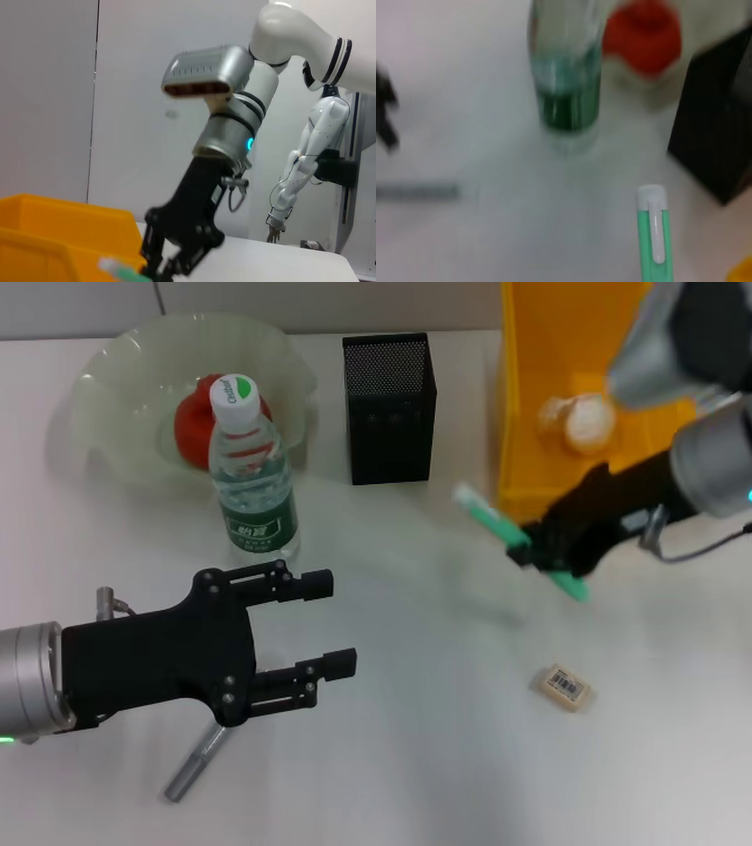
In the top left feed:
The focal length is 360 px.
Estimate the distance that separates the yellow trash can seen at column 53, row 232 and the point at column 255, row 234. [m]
Around 2.30 m, point to point.
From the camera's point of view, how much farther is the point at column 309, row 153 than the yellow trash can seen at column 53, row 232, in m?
About 1.41 m further away.
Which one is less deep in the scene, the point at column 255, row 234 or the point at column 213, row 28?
The point at column 213, row 28 is closest.
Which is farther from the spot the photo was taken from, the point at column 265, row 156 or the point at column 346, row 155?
I think the point at column 265, row 156.
